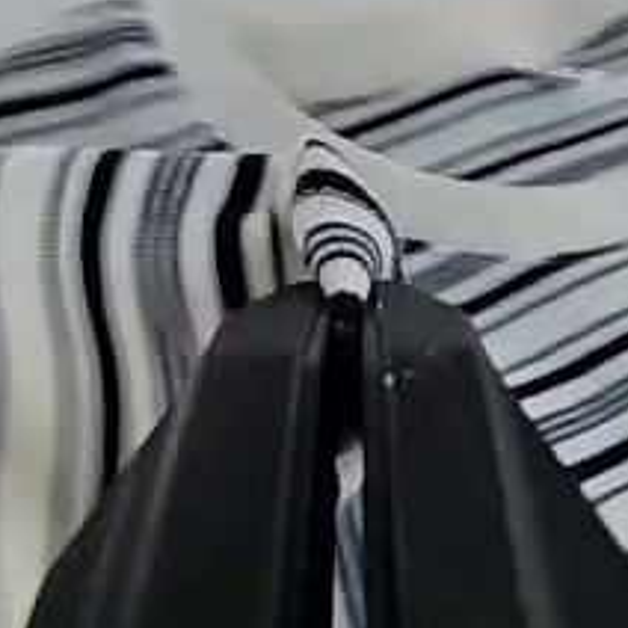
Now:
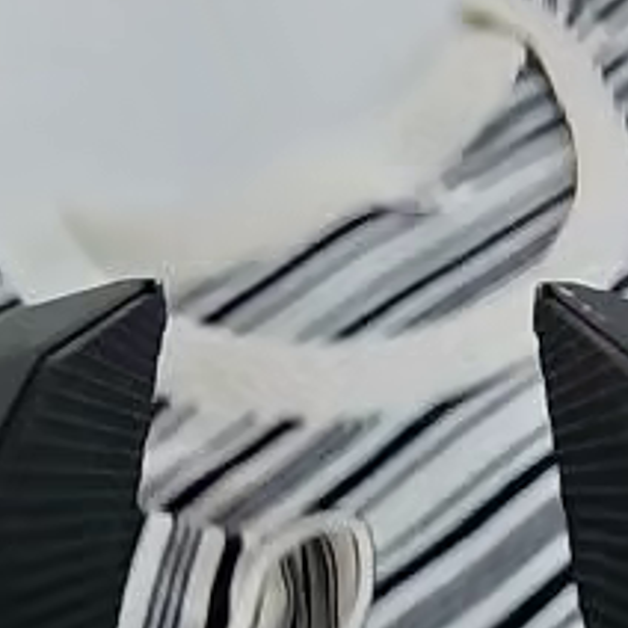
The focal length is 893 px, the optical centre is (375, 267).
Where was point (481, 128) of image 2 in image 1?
[604, 26]
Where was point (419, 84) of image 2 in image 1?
out of view
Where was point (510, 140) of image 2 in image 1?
out of view
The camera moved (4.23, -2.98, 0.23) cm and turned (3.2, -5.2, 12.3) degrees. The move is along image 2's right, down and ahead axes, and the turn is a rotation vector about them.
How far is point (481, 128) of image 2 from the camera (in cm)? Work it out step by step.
Match in image 1: (604, 26)
Lens distortion: small
Corrected for the turn = (604, 26) rotated by (-3.2, 5.2, -12.3) degrees = (635, 21)
Shift in x = 635 − 481 = 154 px
Pixels from centre = 635 − 375 = 260 px
Depth = (focal length × move right − pixels from centre × move ahead) / shift = (893 × 4.23 − 260 × 0.23) / 154 = (3777.39 − 59.8) / 154 = 3717.59 / 154 = 24.1 cm
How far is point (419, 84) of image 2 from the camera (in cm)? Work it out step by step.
Match in image 1: out of view, so can't triangulate
Estimated depth ≈ 26.3 cm
